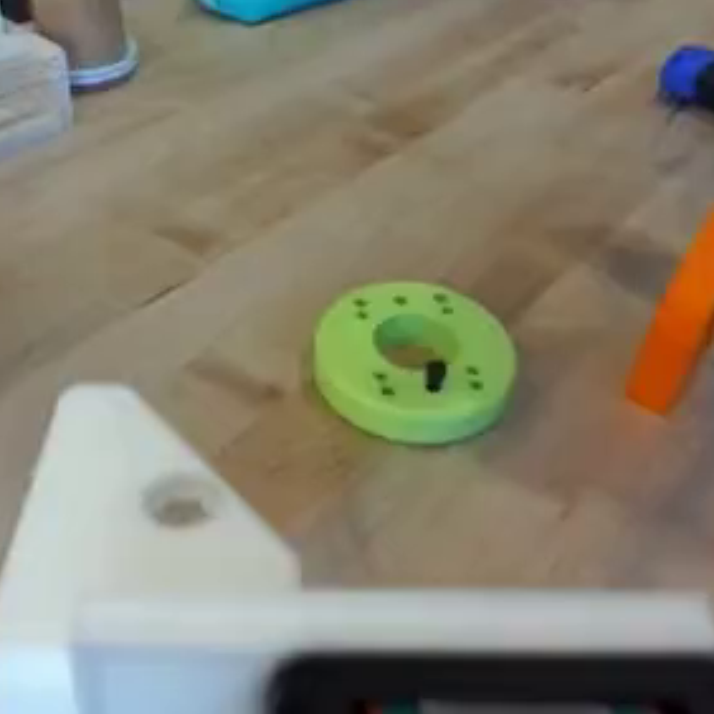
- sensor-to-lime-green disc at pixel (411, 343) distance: 42.4 centimetres.
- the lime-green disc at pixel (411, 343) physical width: 8.7 centimetres.
